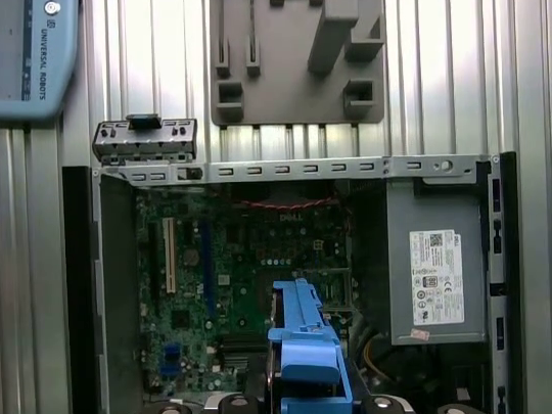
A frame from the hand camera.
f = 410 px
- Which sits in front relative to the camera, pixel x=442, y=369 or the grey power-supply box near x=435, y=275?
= grey power-supply box near x=435, y=275
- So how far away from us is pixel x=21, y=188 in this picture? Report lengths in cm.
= 48.4
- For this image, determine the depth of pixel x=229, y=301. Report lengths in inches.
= 18.5
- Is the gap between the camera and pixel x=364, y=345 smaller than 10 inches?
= No
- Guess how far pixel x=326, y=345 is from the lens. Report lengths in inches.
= 5.0
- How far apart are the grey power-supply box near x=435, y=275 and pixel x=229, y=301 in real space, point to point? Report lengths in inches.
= 9.3
